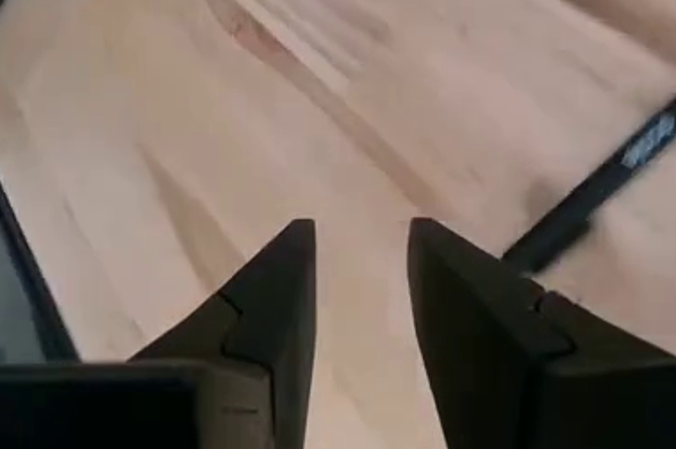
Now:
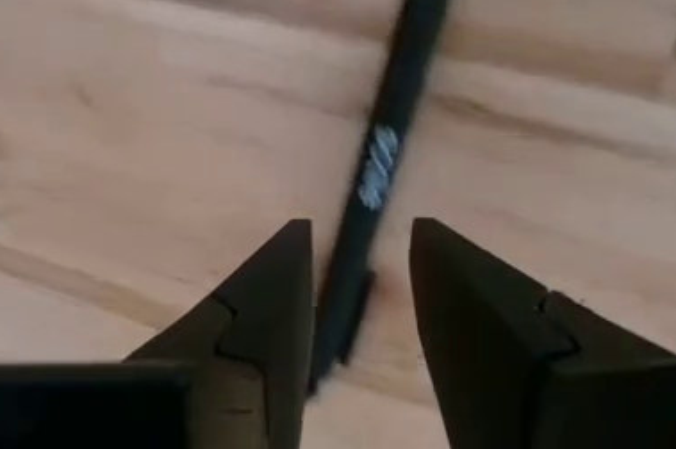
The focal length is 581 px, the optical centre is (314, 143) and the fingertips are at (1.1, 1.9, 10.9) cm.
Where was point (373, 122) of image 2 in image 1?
[662, 112]
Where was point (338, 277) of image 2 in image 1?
[556, 215]
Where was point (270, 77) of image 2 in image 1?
[600, 67]
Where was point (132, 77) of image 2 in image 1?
[505, 31]
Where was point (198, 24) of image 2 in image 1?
[571, 18]
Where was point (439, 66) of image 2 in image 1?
out of view
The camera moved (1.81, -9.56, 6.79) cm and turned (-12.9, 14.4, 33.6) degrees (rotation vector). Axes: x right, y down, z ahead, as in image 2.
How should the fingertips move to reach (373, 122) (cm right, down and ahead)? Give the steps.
In image 1: (662, 112)
Lens distortion: small
Corrected for the turn = (662, 112) rotated by (12.9, -14.4, -33.6) degrees = (403, -151)
Shift in y = -151 - 122 = -273 px
Pixels from centre = -151 - 143 = -294 px
Depth = (focal length * move down - pixels from centre * move ahead) / shift = (581 * (-9.56) - (-294) * 6.79) / (-273) = (-5554.36 - (-1996.26)) / (-273) = -3558.1 / (-273) = 13.0 cm
Right of the camera = (x - centre x) * depth / focal length = (373 - 314) * 13.0 / 581 = 1.3 cm
Down from the camera = (y - centre y) * depth / focal length = (122 - 143) * 13.0 / 581 = -0.5 cm
From the fingertips = (right, down, depth) - fingertips = (1.3, -0.5, 13.0) - (1.1, 1.9, 10.9) = (0.2, -2.4, 2.1) cm
Between the fingers? no
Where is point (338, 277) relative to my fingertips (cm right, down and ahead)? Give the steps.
In image 1: (556, 215)
Lens distortion: small
Corrected for the turn = (556, 215) rotated by (12.9, -14.4, -33.6) degrees = (371, -9)
Shift in y = -9 - 277 = -286 px
Pixels from centre = -9 - 143 = -152 px
Depth = (focal length * move down - pixels from centre * move ahead) / shift = (581 * (-9.56) - (-152) * 6.79) / (-286) = (-5554.36 - (-1032.08)) / (-286) = -4522.28 / (-286) = 15.8 cm
Right of the camera = (x - centre x) * depth / focal length = (338 - 314) * 15.8 / 581 = 0.7 cm
Down from the camera = (y - centre y) * depth / focal length = (277 - 143) * 15.8 / 581 = 3.6 cm
From the fingertips = (right, down, depth) - fingertips = (0.7, 3.6, 15.8) - (1.1, 1.9, 10.9) = (-0.4, 1.7, 4.9) cm
Between the fingers? no
